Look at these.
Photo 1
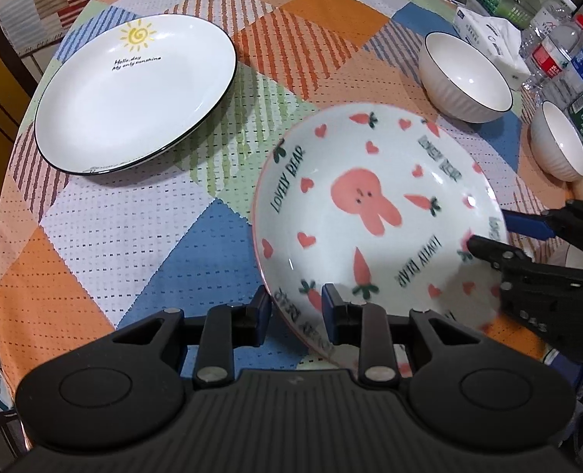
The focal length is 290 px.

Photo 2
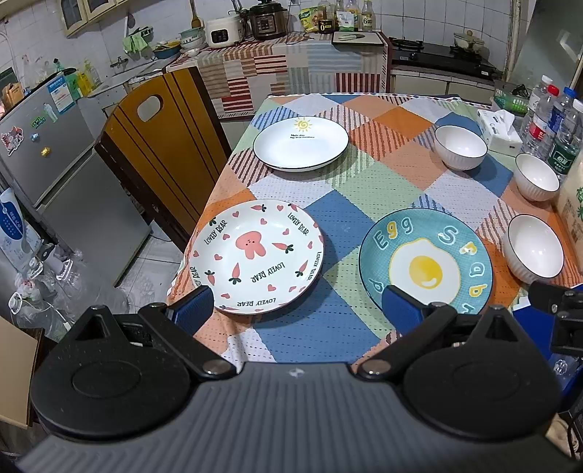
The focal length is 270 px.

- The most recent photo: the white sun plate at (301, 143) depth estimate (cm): 58.7
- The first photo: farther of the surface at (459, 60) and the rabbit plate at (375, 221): surface at (459, 60)
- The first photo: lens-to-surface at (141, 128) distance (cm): 20.9
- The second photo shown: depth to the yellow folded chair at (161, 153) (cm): 61.3
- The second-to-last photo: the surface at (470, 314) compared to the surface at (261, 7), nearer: surface at (470, 314)
